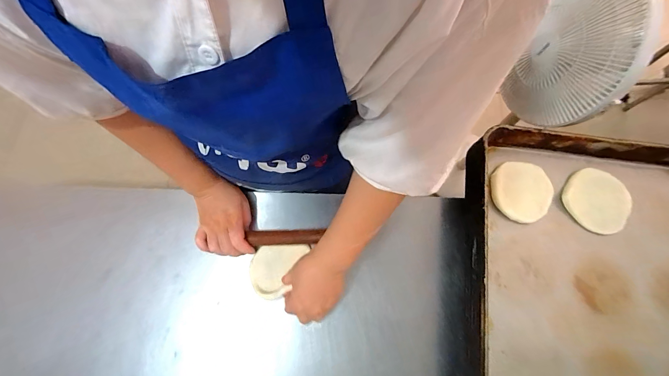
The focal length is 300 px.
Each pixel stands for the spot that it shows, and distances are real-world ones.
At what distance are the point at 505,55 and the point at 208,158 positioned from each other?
1.296 feet

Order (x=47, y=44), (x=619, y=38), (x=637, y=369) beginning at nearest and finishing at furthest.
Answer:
(x=47, y=44) → (x=637, y=369) → (x=619, y=38)

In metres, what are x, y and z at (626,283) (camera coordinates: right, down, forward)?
(0.462, 0.152, 0.475)

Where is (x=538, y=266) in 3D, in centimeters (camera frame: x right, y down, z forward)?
(32.4, 12.5, 47.5)

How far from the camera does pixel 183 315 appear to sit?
0.510m

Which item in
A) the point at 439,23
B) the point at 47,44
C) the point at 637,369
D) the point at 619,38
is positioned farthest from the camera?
the point at 619,38

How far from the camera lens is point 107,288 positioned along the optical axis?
52.0cm

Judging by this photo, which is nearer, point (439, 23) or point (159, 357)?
point (439, 23)

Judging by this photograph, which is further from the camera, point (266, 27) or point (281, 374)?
point (281, 374)

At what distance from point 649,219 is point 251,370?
0.722m

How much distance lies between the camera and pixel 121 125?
413mm

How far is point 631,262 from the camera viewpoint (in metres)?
0.490

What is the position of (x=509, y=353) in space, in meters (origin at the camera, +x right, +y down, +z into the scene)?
(0.258, 0.243, 0.440)

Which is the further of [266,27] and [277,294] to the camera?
[277,294]

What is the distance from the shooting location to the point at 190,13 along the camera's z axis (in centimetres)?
17.6

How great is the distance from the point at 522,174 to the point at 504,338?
0.870ft

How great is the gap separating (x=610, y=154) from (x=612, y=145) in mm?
22

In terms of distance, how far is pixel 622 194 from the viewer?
0.496m

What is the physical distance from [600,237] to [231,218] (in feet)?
2.000

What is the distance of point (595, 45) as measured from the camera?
0.586 metres

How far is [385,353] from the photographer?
48.9 centimetres

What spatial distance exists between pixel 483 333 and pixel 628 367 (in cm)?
22.5

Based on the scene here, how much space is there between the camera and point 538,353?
0.436 metres
